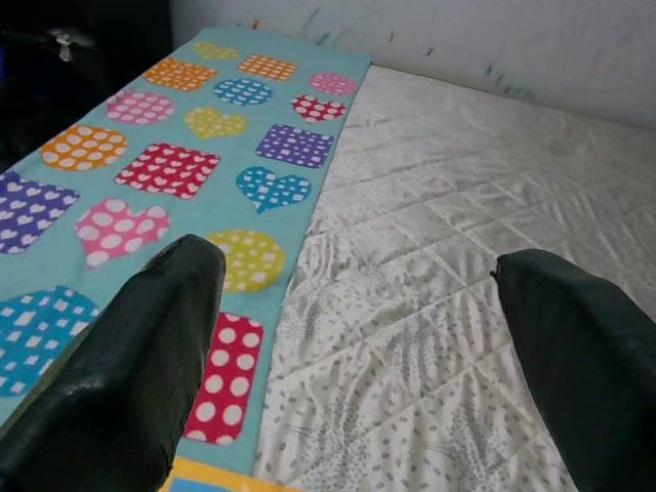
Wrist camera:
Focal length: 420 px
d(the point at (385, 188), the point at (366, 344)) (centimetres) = 35
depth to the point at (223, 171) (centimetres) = 73
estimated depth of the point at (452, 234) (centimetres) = 70
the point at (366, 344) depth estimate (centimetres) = 51
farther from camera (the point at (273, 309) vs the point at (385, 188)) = point at (385, 188)
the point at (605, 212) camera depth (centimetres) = 84
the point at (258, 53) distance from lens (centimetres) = 111
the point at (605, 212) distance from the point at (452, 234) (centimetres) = 38
